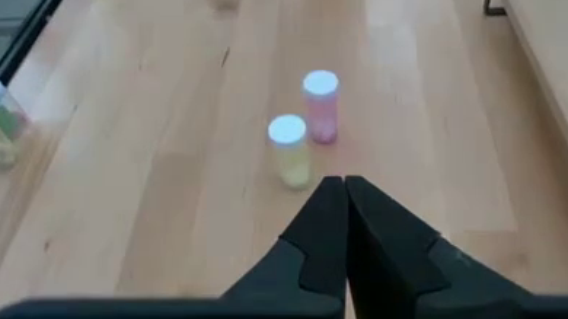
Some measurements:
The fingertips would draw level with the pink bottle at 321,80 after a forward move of 251mm.
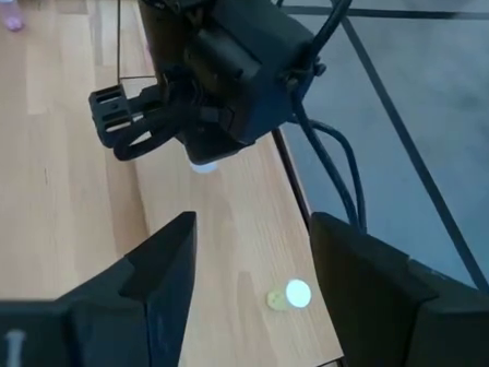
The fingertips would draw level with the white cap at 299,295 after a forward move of 185mm.
